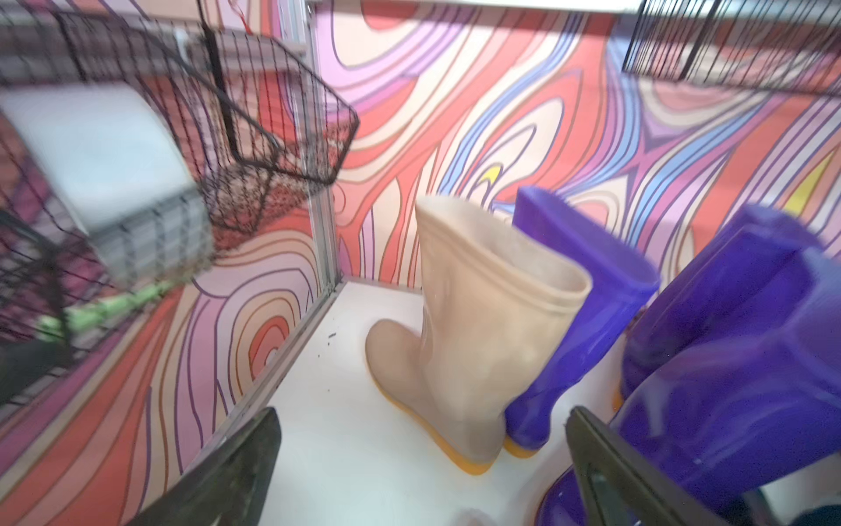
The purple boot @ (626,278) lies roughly 16.8 centimeters from the fingertips.
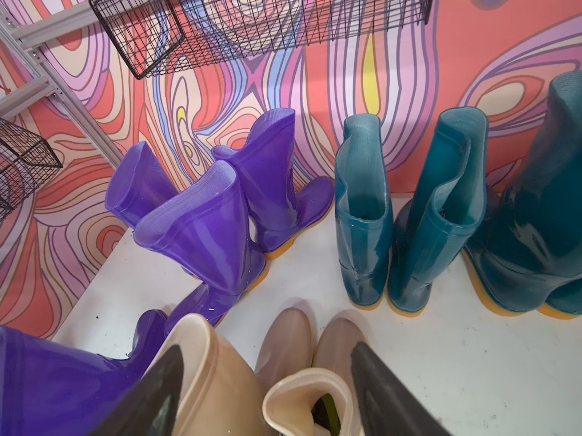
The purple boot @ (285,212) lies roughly 38.2 centimeters from the fingertips.
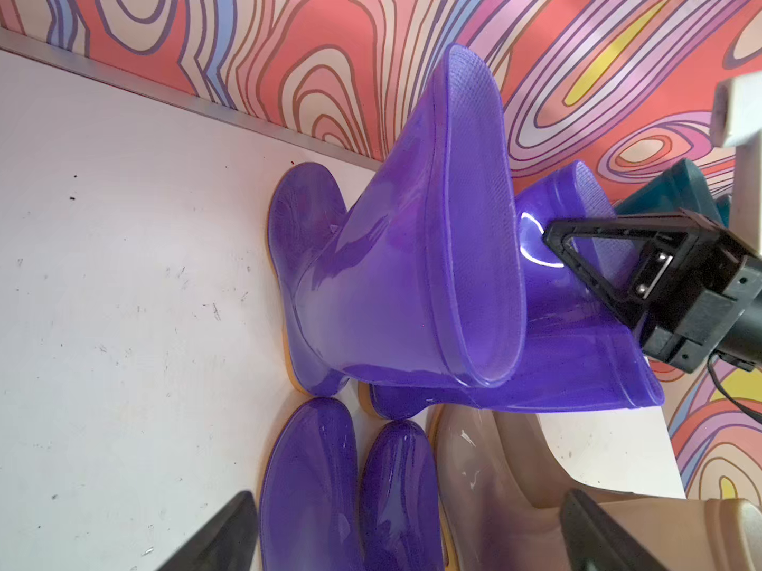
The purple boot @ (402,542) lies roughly 26.1 centimeters from the fingertips.
